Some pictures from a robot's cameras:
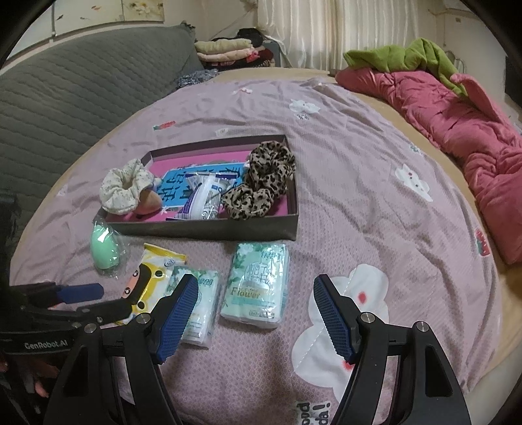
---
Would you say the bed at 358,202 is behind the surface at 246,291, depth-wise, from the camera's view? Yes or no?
yes
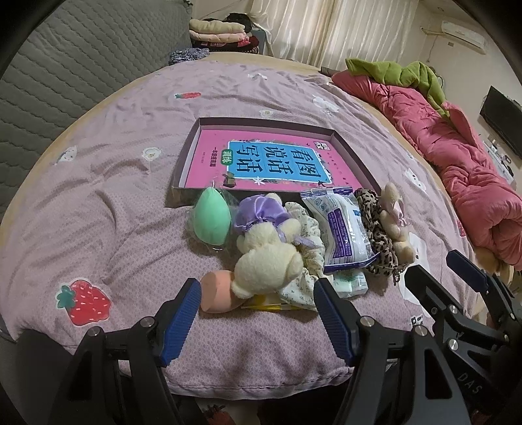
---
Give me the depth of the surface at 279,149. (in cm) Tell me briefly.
35.0 centimeters or so.
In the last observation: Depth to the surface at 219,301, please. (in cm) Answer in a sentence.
I'd say 16.4 centimeters.
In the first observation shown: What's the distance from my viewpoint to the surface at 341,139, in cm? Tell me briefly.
Around 37.7 centimeters.
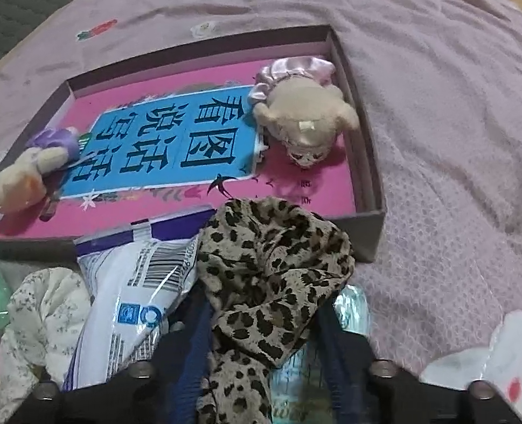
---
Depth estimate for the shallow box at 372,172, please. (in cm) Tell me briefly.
15.5 centimeters, roughly.
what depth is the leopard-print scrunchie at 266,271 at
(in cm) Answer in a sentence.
The camera is 11.8 centimeters from the leopard-print scrunchie at 266,271.
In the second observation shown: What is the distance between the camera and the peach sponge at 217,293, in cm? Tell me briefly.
16.3 centimeters or so.
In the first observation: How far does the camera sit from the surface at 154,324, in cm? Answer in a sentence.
It's roughly 6.8 centimeters from the lens.
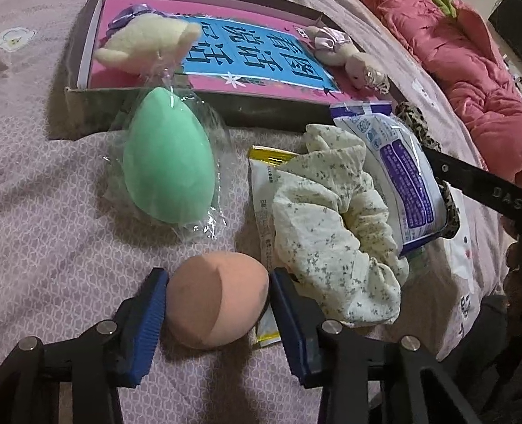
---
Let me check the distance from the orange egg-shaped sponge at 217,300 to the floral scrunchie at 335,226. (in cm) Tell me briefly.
Roughly 6.6 centimeters in a straight line.
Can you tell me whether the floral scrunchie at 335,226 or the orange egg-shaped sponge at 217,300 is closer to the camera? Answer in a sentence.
That's the orange egg-shaped sponge.
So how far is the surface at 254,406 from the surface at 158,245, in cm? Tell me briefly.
9.1 centimeters or so.
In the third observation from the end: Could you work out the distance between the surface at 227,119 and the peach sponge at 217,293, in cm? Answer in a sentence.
I get 34.1 centimeters.
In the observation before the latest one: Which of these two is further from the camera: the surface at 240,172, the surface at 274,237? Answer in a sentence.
The surface at 240,172 is more distant.
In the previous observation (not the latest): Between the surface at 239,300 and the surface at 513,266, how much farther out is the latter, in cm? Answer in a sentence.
My estimate is 3.0 centimeters.
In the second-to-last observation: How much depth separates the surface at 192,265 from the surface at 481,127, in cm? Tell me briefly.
8.0 centimeters, approximately.
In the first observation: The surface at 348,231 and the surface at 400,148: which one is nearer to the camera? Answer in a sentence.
The surface at 348,231 is in front.
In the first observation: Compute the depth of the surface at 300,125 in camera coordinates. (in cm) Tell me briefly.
42.9 centimeters or so.
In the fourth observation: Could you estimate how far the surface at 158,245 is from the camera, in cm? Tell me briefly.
Depth: 11.9 centimeters.
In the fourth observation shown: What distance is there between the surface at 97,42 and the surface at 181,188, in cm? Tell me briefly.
Looks like 16.2 centimeters.
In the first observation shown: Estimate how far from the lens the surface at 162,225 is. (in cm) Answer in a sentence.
The camera is 22.3 centimeters from the surface at 162,225.
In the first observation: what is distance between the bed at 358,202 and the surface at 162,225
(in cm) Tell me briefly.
Around 26.4 centimeters, point to point.
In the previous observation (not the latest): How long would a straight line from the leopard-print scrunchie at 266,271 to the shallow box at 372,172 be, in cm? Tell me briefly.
Somewhere around 7.5 centimeters.
